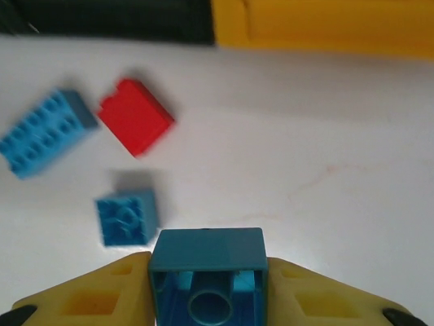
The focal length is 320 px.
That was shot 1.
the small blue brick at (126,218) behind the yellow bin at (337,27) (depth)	0.063 metres
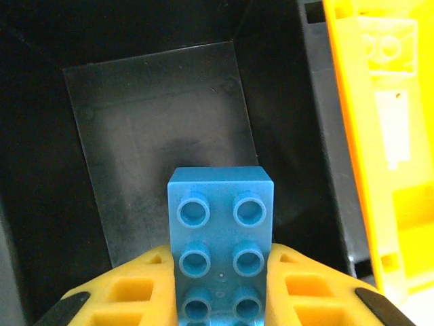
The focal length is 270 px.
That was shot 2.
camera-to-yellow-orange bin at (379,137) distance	0.090 metres
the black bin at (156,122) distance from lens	0.154 metres
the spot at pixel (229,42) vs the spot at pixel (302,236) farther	the spot at pixel (229,42)
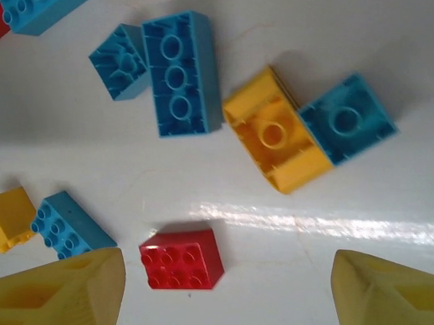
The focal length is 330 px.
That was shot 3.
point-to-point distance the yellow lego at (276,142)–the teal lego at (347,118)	0.035 metres
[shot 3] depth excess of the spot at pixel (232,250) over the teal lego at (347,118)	0.067 metres
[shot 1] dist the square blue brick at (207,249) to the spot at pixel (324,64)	0.139 metres
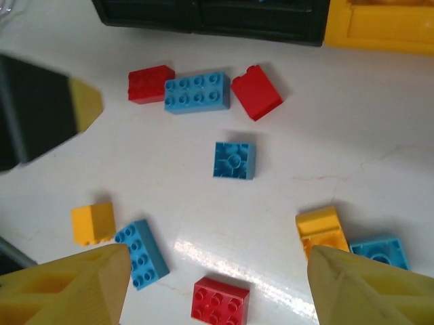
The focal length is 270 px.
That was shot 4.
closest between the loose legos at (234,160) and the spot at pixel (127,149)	the loose legos at (234,160)
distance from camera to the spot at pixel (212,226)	0.259 metres
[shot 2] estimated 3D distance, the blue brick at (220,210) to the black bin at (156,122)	0.088 metres
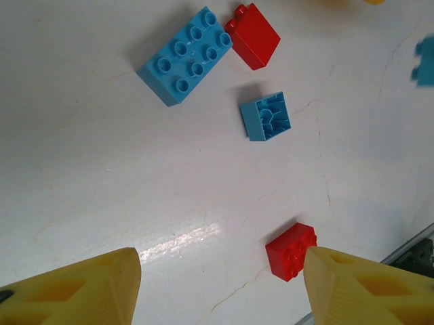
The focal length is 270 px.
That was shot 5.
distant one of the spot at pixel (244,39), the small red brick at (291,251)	the small red brick at (291,251)
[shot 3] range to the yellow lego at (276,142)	0.161 metres
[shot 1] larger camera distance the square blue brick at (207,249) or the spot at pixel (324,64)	the spot at pixel (324,64)
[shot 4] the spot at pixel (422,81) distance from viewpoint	0.197 metres
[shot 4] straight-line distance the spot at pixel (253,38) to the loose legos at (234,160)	0.108 metres
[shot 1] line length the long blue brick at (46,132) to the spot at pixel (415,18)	0.207 metres
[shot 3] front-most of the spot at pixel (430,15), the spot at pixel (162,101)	the spot at pixel (430,15)
